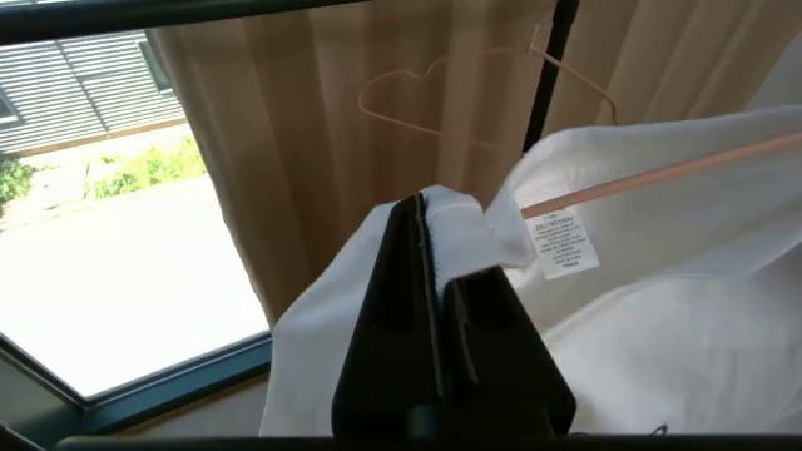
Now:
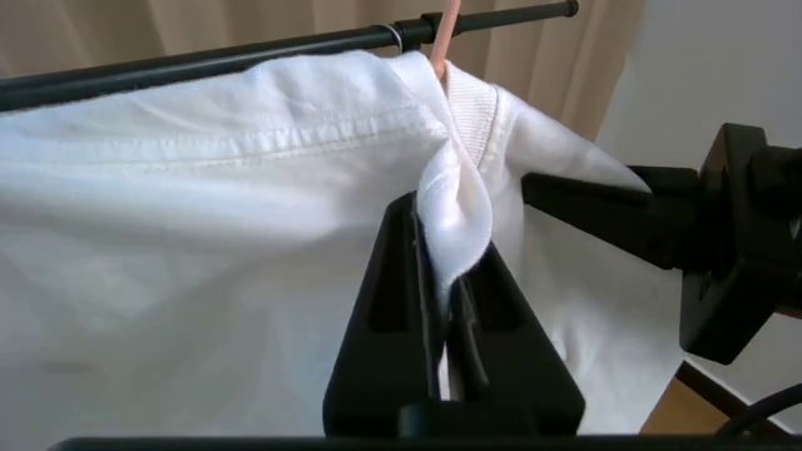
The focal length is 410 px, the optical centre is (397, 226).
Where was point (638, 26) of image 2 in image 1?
out of view
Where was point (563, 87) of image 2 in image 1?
[714, 51]
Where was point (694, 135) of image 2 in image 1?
out of view
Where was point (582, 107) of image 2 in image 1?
[730, 78]
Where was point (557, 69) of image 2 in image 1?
[712, 29]
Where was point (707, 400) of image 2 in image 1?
out of view
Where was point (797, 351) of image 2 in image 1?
out of view
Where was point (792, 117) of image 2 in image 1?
out of view
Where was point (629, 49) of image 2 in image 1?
out of view
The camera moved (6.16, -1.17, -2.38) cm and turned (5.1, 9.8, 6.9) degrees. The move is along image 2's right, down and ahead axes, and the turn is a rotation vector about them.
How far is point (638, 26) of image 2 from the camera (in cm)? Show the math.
In image 1: out of view, so can't triangulate
Depth ≈ 114.9 cm
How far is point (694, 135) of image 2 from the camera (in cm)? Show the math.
In image 1: out of view, so can't triangulate
Depth ≈ 108.9 cm
